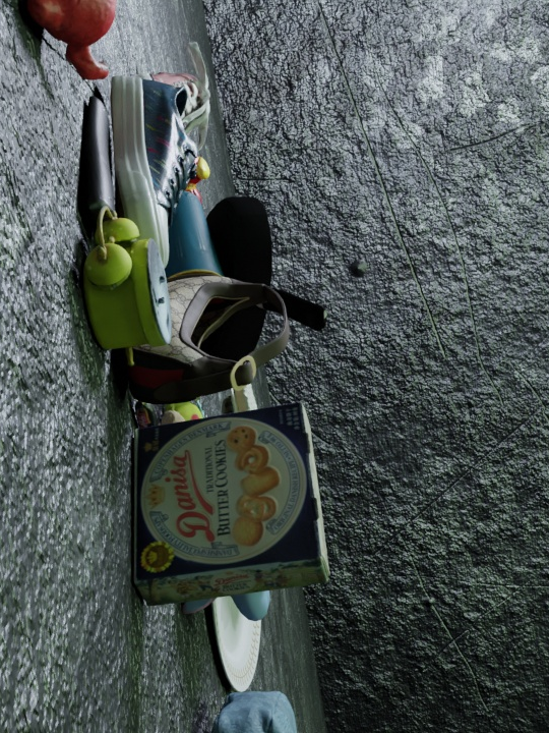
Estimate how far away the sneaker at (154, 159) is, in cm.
83.0
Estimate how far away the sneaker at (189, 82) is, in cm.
108.4
